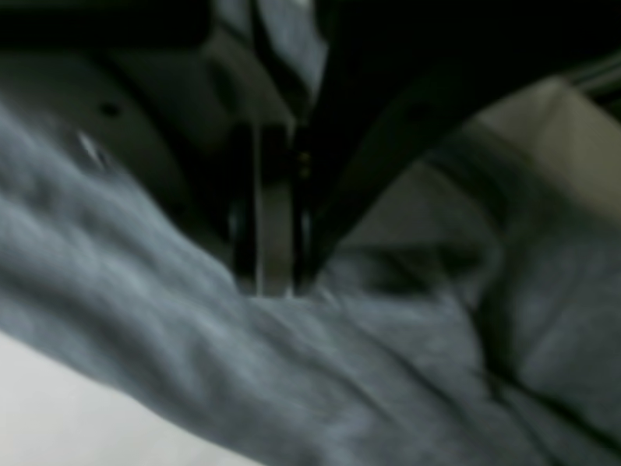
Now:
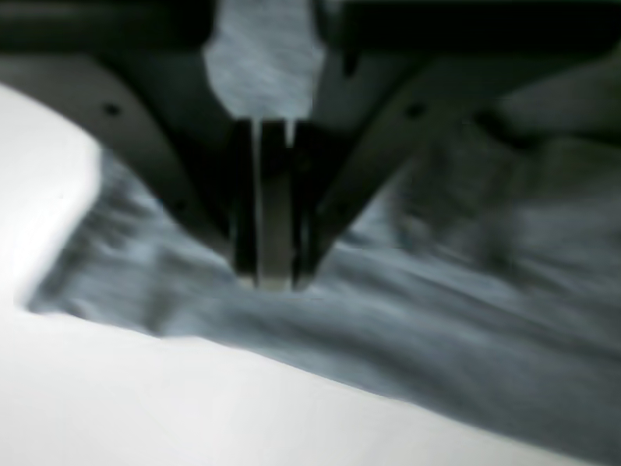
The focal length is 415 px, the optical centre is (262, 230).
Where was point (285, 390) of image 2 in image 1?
out of view
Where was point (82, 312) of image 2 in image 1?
out of view
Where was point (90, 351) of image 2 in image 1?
out of view
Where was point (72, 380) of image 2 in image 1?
out of view
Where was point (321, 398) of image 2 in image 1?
out of view
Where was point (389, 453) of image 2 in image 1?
out of view
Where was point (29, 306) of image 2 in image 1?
out of view
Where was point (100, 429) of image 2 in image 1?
out of view
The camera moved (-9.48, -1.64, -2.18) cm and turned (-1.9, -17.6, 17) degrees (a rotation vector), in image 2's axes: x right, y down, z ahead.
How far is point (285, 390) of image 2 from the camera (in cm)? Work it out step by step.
Same point in image 1: out of view, so can't triangulate
Estimated depth ≈ 23.0 cm
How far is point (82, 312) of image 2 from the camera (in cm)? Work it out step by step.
Same point in image 1: out of view, so can't triangulate
Estimated depth ≈ 25.2 cm
